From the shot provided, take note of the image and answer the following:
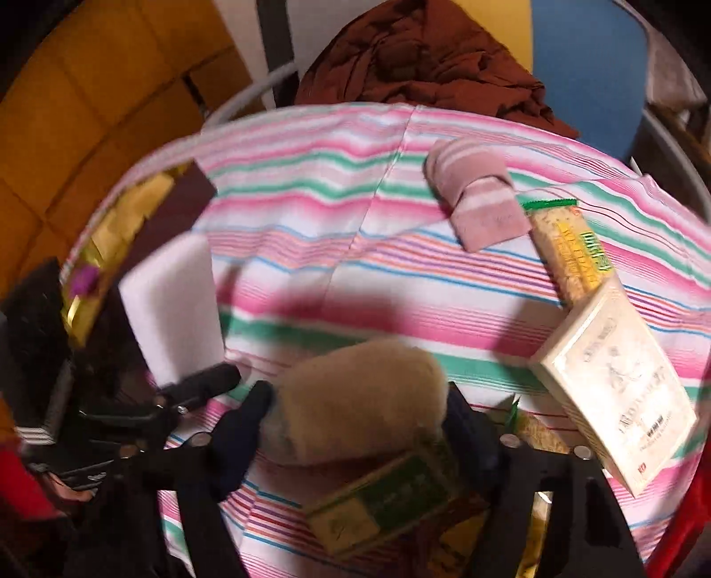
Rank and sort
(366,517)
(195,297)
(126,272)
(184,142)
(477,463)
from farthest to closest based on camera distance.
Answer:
(184,142), (126,272), (195,297), (366,517), (477,463)

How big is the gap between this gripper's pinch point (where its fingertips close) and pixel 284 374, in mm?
36

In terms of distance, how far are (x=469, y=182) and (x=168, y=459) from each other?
0.203 metres

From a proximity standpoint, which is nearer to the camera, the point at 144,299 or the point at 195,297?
the point at 144,299

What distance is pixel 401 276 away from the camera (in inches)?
6.43

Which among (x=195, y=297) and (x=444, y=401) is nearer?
(x=444, y=401)

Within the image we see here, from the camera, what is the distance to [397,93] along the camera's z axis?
19.57 inches

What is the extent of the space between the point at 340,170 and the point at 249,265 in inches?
4.86

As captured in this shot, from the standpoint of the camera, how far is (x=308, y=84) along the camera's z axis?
1.956ft

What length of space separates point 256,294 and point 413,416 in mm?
145

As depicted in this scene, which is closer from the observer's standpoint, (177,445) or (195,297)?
(195,297)

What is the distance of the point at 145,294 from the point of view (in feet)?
0.282

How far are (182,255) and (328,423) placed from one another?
9.2 cm

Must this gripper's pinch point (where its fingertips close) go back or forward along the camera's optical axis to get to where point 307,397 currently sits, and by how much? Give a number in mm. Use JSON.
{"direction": "back", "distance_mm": 30}

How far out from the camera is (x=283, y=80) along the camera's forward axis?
0.702 m

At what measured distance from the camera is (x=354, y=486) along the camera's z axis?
3.68 inches

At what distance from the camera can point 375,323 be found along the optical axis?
0.153 metres

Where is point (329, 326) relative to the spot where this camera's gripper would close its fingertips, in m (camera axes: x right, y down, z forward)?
(-0.015, -0.028, 0.029)

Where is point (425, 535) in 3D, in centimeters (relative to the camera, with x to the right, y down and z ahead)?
(3.6, 11.3, 9.9)

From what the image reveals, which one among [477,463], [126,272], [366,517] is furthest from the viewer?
[126,272]

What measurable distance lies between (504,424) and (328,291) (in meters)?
0.128

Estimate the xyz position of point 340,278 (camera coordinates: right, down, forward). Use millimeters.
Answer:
(-9, -21, 171)

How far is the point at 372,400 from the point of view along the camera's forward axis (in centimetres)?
9.0

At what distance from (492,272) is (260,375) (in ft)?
0.516

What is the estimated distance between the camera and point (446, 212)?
181mm

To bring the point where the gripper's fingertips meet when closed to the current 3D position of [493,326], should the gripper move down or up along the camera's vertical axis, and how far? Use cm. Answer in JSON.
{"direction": "up", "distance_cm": 2.8}

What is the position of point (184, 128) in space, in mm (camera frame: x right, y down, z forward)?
(-710, -766, 788)
